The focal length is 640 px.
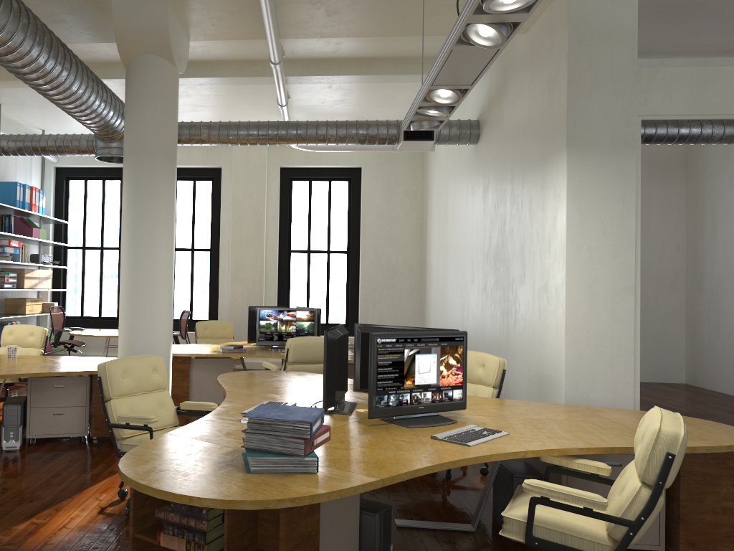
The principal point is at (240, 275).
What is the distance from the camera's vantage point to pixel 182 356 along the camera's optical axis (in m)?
7.65

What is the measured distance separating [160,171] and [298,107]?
478 cm

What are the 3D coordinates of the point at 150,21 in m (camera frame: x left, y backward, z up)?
(0.81, -5.77, 2.30)

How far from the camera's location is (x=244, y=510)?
2.76 metres

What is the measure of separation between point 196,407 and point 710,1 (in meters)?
6.30

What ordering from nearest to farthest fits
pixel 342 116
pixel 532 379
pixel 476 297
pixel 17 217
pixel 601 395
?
pixel 601 395, pixel 532 379, pixel 476 297, pixel 342 116, pixel 17 217

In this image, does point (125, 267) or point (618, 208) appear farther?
point (125, 267)

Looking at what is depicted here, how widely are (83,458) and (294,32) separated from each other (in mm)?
4587

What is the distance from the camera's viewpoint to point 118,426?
4.32 meters

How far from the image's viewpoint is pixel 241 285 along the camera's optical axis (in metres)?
12.3

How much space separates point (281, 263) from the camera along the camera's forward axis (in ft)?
41.4

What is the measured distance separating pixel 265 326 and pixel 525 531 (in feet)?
18.5

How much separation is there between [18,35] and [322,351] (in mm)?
4323

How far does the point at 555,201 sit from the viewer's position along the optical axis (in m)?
5.48

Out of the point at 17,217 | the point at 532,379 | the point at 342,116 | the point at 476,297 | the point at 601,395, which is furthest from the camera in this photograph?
the point at 17,217

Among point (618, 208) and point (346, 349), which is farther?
point (618, 208)

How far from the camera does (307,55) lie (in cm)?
788

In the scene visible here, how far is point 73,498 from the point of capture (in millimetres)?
4570

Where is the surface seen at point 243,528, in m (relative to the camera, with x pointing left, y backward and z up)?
(-0.01, -2.76, -1.10)

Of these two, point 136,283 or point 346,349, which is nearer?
point 346,349

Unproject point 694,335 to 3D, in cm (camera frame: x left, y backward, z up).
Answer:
(-807, -1129, -106)

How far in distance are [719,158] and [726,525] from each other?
9.53 meters

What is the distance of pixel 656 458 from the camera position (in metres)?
2.66
